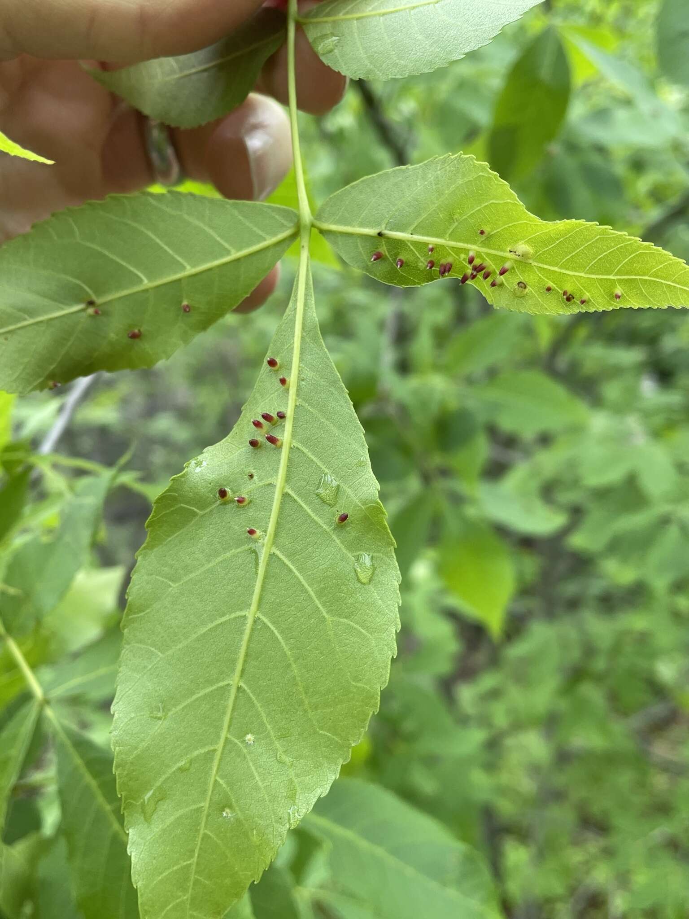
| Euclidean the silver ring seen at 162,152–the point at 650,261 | 106 millimeters. |
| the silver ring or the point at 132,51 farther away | The silver ring. |
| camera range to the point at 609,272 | 105 millimeters. |
